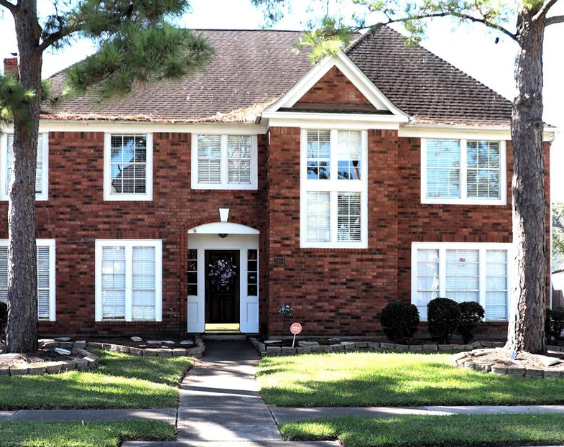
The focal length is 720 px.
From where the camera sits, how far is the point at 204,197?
59.0 ft

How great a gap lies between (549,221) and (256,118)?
819cm

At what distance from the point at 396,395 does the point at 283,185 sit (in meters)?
7.79

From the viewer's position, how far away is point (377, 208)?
56.9ft

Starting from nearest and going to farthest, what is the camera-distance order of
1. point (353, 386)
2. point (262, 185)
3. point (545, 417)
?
point (545, 417) < point (353, 386) < point (262, 185)

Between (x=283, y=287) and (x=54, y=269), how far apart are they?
18.5 ft

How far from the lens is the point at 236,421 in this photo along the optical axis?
8849 mm

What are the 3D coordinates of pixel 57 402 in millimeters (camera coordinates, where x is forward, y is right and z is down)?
(9449, -2943, 2343)

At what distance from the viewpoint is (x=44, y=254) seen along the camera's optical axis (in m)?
17.6

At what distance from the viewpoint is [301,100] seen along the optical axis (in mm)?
17111

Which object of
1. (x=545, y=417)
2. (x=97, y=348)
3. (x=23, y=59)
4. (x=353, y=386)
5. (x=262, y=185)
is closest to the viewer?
(x=545, y=417)

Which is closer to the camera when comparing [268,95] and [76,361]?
[76,361]

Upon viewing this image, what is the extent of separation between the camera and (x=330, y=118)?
55.9 feet

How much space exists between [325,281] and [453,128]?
5.16m

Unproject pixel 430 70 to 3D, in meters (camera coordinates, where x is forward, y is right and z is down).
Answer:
(20.18, 4.13, -4.28)

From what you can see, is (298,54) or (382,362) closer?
(382,362)

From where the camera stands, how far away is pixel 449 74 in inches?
793

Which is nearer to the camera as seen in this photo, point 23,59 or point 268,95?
point 23,59

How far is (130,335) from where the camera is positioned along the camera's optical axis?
17.6 m

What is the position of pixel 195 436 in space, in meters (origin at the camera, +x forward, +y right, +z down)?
(8.08, -0.96, 2.37)

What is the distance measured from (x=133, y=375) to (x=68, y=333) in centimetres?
638

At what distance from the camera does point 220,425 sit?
862cm

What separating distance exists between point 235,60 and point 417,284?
8148 millimetres
